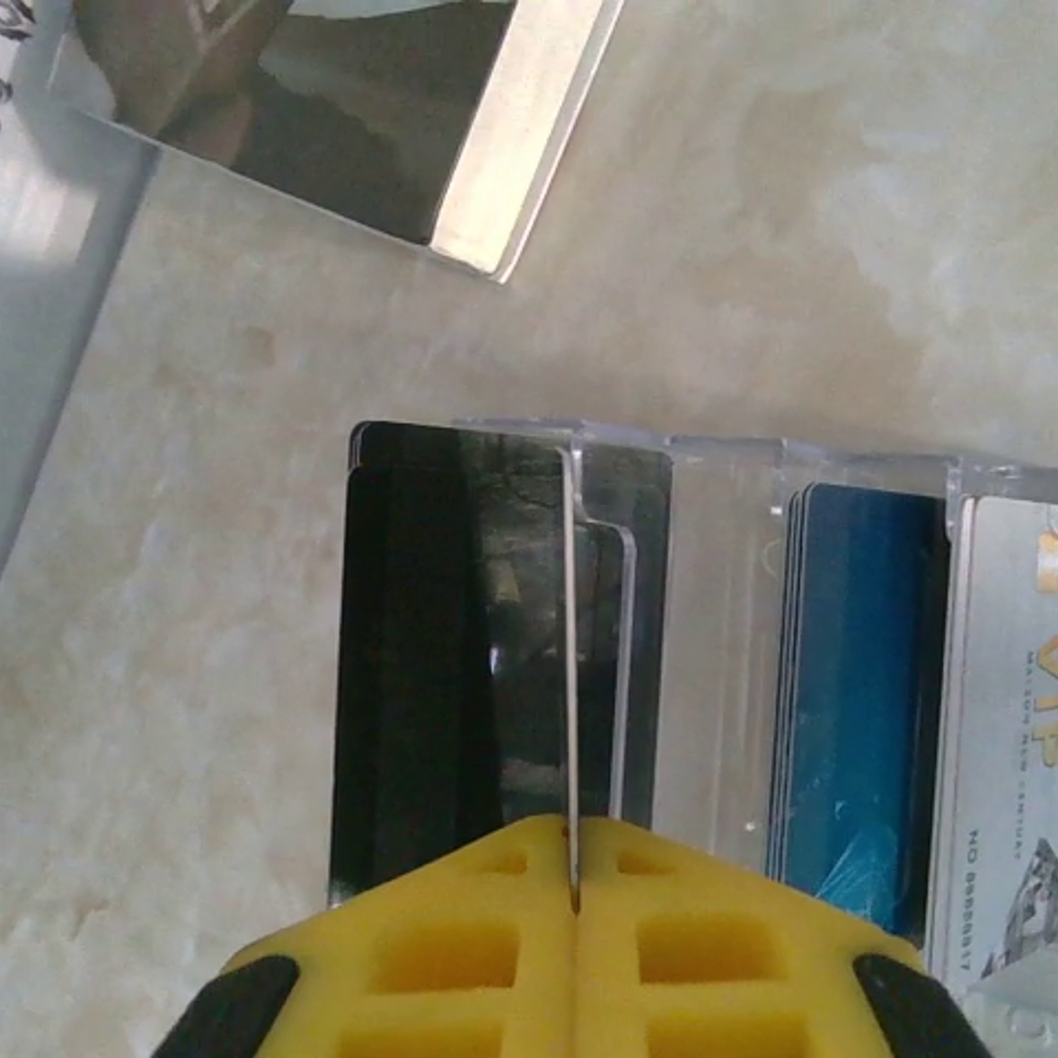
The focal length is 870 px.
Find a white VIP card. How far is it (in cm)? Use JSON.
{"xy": [1017, 765], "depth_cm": 15.7}
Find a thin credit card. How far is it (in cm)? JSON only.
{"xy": [865, 549], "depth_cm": 14.3}
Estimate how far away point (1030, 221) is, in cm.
18.6
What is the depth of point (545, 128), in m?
0.227
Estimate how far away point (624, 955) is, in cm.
6.5
